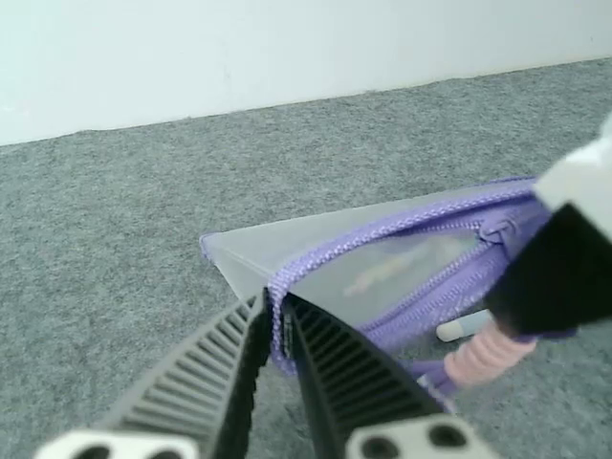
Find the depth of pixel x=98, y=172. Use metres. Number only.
0.403
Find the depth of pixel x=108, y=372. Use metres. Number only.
0.263
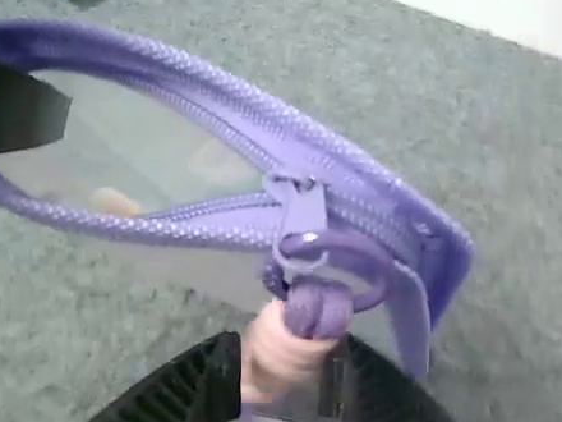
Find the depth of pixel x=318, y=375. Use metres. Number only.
0.119
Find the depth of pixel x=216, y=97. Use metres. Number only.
0.124
